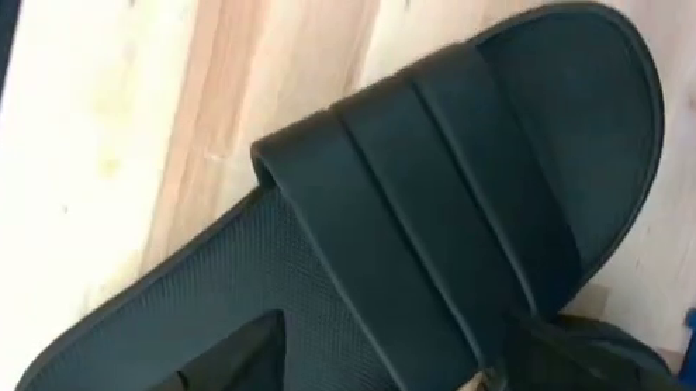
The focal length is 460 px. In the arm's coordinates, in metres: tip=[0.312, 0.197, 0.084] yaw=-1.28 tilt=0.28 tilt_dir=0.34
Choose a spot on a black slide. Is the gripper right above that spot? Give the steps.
Black slide: pixel (391, 281)
Spot straight below the gripper: (398, 305)
Error right in the picture ≈ -0.002 m
Error up in the picture ≈ 0.007 m
Picture right, in the arm's axes = (cos(yaw), sin(yaw)) = (cos(-1.28), sin(-1.28)) = (0.287, -0.958)
Picture up, in the arm's axes = (-sin(yaw), cos(yaw)) = (0.958, 0.287)
Move = error right × picture right + error up × picture up = -0.002 × (0.287, -0.958) + 0.007 × (0.958, 0.287) = (0.006, 0.004) m
Target = tip + move = (0.312, 0.197) + (0.006, 0.004) = (0.318, 0.201) m
Distance to move = √(0.006² + 0.004²) = 0.007 m
Lined up (within 0.02 m)? 0.007 < 0.02, so yes
